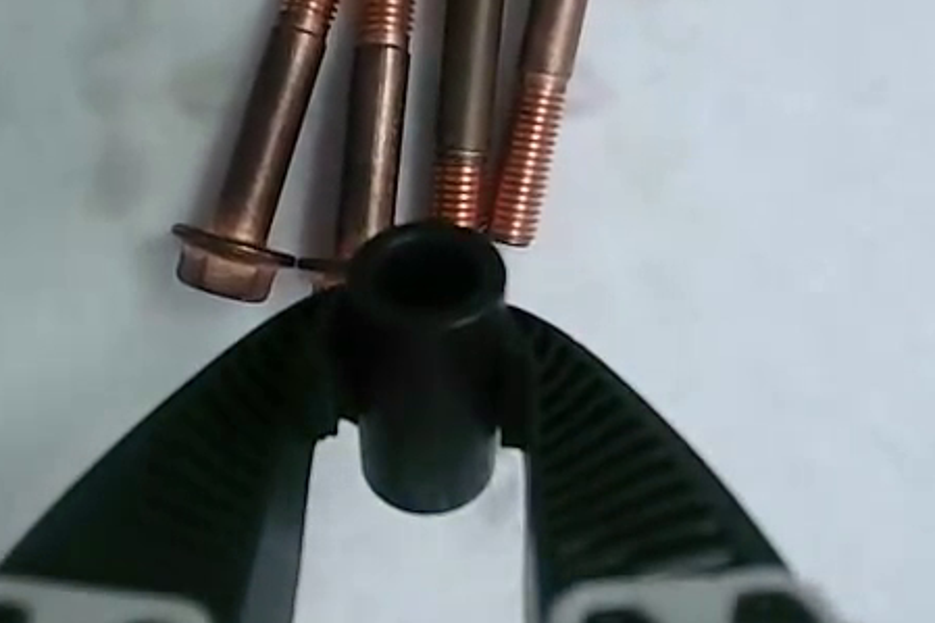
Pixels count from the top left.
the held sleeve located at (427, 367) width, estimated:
23 mm.
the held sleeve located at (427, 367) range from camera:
121 mm.
